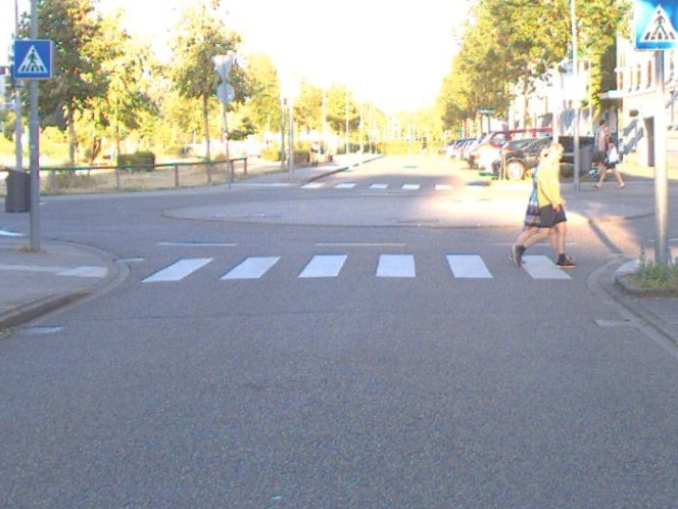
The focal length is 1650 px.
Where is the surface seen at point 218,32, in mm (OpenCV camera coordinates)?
(-4216, -7381, 57564)

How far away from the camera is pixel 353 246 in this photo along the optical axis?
88.5 ft

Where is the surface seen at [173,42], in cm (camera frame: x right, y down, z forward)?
(-575, -706, 5771)

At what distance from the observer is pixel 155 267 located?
24158 mm

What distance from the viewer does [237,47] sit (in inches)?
2279

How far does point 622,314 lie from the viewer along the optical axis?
53.2 feet

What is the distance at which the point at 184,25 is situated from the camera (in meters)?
57.4

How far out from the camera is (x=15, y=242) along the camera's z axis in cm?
2927

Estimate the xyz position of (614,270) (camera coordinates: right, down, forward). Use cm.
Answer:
(366, 20, 2177)

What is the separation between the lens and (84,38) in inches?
1913

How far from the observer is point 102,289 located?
20.2 m

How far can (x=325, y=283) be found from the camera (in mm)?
20115
